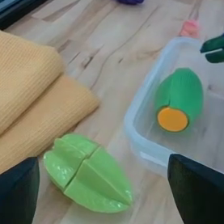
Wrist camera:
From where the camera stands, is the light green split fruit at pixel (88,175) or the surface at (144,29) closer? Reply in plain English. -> The light green split fruit at pixel (88,175) and the surface at (144,29) differ in depth, and the closer of them is the light green split fruit at pixel (88,175).
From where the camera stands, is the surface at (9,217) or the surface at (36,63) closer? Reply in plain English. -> The surface at (9,217) and the surface at (36,63) differ in depth, and the closer of them is the surface at (9,217).
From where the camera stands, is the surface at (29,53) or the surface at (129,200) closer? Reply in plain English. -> The surface at (29,53) and the surface at (129,200) differ in depth, and the closer of them is the surface at (129,200).
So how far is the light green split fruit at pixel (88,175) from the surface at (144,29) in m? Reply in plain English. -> Measured point to point, the light green split fruit at pixel (88,175) and the surface at (144,29) are 0.295 meters apart.
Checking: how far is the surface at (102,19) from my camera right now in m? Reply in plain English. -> Along the camera's viewing axis, the surface at (102,19) is 0.435 meters out.
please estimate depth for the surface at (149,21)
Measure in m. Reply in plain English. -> In this image, the depth of the surface at (149,21) is roughly 0.446 meters.
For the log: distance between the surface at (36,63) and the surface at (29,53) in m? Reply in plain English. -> The surface at (36,63) and the surface at (29,53) sit about 0.018 meters from each other.
